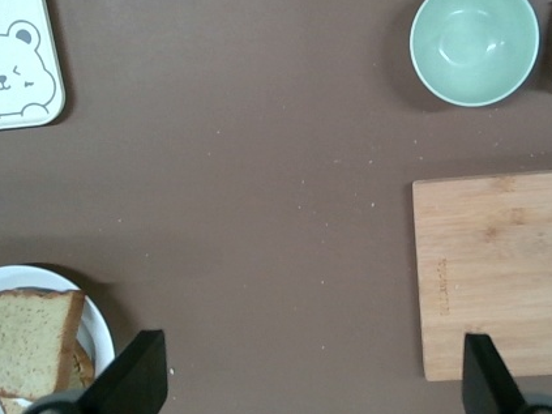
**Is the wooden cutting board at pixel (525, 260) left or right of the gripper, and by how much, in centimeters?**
20.2 cm right

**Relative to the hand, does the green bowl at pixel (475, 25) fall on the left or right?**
right

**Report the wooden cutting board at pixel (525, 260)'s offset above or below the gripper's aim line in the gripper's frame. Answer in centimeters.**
9.2 cm down

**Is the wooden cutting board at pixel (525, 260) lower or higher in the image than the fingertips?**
higher

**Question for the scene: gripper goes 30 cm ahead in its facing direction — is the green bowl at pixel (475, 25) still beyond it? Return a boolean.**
true

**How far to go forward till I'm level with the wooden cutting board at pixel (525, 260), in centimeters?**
~37.4 cm

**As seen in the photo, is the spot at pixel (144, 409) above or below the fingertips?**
below

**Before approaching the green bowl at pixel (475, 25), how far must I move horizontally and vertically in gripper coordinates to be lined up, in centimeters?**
13.6 cm right, 15.4 cm up

